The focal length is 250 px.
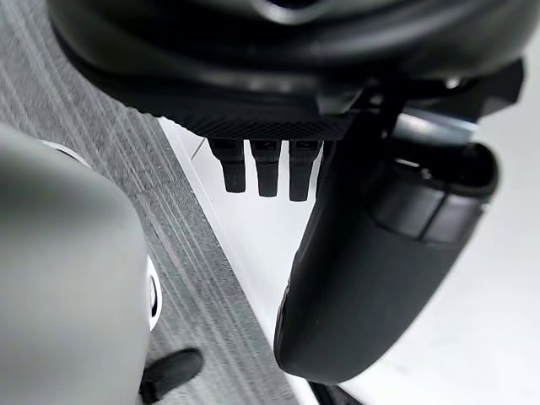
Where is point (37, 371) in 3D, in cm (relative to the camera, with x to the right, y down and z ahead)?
(-8.9, 5.7, 8.8)

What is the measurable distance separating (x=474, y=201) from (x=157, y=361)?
0.660m

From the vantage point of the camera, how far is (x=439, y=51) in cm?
4.1

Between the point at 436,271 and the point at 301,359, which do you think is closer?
the point at 436,271

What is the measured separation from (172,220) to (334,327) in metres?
0.575

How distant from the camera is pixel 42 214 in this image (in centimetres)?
12.1

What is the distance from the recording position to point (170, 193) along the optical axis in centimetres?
57.3

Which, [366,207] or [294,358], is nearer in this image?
[366,207]

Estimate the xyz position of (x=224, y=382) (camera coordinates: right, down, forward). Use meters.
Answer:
(-0.140, 0.398, 0.597)

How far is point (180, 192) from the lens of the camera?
22.97 inches

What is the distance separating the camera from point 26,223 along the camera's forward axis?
0.111 meters

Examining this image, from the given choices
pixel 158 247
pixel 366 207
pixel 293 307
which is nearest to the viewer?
pixel 366 207

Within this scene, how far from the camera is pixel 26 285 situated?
0.097m

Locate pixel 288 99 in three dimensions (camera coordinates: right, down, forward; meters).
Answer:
(0.001, -0.023, 0.050)

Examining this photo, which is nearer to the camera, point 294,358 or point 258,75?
point 258,75

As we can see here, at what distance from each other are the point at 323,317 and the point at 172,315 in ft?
1.943

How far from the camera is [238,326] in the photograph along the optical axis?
0.621m

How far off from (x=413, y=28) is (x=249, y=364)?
72.1cm

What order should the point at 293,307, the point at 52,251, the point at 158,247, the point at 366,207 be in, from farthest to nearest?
the point at 158,247 > the point at 52,251 > the point at 293,307 > the point at 366,207

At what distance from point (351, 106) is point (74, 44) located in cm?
5.4

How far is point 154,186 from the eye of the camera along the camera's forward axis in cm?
56.0

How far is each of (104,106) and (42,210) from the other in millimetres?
532

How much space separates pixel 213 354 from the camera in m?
0.589
